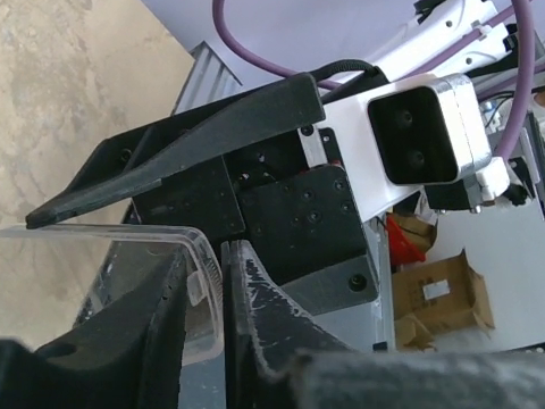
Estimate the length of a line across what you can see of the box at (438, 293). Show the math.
True size ≈ 35.7 cm
Endpoints: (431, 263), (447, 331)
Size in pixels = √((447 − 431)² + (331 − 263)²) = 70 px
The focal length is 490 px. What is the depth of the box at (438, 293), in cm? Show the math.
Depth = focal length × true size ÷ size in pixels = 490 × 35.7 ÷ 70 = 249.9 cm
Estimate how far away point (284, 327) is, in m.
0.089
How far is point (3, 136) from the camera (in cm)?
45.1
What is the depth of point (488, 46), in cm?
39.8
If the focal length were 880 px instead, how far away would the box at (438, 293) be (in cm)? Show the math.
Depth = focal length × true size ÷ size in pixels = 880 × 35.7 ÷ 70 = 448.8 cm
